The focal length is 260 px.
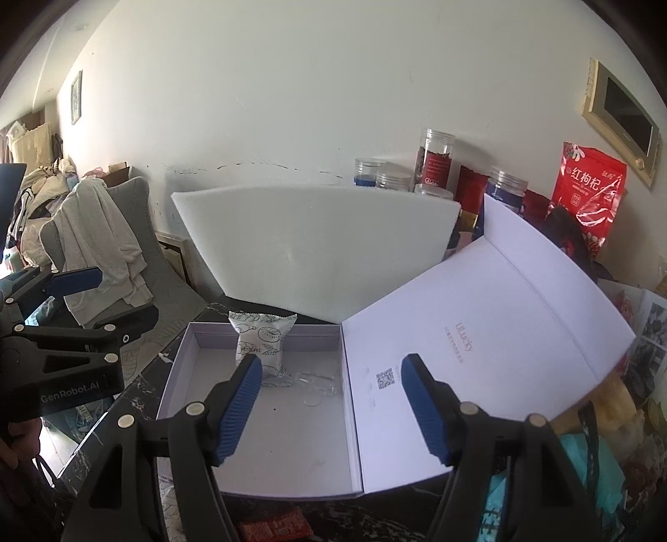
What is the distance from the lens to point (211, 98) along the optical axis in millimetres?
479

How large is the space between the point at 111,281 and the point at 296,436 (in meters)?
0.772

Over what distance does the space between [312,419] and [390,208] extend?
0.864 feet

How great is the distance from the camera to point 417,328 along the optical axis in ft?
0.856

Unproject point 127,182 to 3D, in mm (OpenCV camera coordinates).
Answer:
(-711, -371, 624)

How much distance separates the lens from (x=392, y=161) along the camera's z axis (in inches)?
16.83

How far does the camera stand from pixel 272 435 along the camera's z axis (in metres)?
0.268

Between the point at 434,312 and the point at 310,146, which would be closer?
the point at 434,312

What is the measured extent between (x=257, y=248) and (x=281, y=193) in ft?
0.311

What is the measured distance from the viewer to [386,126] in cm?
39.5

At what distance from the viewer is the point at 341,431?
0.279m

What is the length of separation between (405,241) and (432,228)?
0.035 m

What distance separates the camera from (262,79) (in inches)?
16.32

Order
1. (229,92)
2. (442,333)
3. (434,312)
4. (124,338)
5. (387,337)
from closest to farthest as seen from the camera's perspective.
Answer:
(124,338)
(442,333)
(434,312)
(387,337)
(229,92)

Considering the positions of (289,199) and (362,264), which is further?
(362,264)

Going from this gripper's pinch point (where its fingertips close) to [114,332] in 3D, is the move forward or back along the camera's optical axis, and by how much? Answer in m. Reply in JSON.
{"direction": "back", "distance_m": 0.031}

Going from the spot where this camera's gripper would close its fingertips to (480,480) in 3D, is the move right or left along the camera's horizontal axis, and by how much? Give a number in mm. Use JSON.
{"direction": "right", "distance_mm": 36}

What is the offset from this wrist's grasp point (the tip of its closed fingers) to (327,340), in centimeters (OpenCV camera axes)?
(-0.6, 3.8, 23.2)

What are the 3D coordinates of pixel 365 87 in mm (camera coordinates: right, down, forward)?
(63, -371, 362)

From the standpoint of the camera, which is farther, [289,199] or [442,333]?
[289,199]

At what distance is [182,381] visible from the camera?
11.29 inches

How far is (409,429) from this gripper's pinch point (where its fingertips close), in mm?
129

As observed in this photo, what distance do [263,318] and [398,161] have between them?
0.361 metres

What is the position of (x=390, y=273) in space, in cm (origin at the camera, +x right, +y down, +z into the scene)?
(7.4, -1.9, 31.8)

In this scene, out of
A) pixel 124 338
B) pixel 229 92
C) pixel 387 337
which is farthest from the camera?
pixel 229 92

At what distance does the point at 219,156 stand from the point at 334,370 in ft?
1.978

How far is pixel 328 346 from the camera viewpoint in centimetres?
36.8
